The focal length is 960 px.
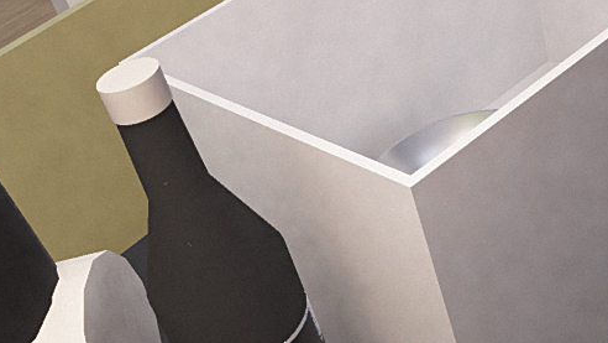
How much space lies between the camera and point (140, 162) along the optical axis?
0.446 metres

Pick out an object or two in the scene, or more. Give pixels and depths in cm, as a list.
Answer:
- bottle (237, 312): 46.6 cm

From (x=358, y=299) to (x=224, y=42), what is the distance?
0.240 meters

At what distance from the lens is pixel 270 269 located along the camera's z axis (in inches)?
18.63

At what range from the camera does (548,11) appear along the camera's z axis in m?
0.895

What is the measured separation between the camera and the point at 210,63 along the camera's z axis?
706mm

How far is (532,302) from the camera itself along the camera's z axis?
0.523 m

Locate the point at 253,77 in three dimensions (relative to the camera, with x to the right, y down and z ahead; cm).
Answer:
(-3.8, -7.1, 73.2)

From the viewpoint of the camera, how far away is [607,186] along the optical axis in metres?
0.535

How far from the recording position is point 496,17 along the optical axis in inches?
34.31

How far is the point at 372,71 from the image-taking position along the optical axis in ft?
2.628

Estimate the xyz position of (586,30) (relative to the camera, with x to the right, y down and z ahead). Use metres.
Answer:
(0.255, -0.127, 0.869)
